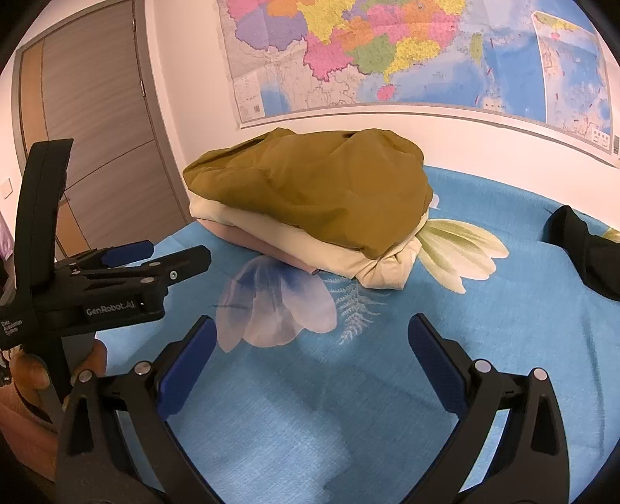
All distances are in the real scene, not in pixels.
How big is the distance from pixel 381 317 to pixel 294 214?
12.6cm

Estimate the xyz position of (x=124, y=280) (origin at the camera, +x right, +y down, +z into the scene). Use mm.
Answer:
(-87, 13, 85)

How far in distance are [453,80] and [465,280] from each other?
30.3 centimetres

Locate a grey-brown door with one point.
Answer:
[93, 128]

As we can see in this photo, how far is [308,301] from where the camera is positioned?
0.752 ft

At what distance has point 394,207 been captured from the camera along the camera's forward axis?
0.203 meters

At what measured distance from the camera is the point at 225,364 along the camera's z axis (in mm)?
180

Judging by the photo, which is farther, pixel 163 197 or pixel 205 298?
pixel 163 197

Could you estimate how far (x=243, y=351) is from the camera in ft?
0.616

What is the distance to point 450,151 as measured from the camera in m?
0.320

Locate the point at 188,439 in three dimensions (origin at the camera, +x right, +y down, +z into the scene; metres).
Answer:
(-0.096, 0.148, 0.125)

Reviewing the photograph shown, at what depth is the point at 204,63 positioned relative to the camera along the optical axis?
576 millimetres

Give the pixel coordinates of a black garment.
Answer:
[585,248]

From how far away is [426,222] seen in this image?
302 millimetres

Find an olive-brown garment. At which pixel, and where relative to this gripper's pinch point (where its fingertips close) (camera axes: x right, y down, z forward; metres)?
(310, 190), offset (-0.001, -0.096, 0.091)

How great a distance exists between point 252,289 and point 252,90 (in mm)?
578

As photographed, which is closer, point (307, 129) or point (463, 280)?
point (463, 280)

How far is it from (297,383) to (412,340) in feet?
0.340

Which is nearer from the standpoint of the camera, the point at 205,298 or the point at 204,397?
the point at 204,397

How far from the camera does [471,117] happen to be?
0.259m
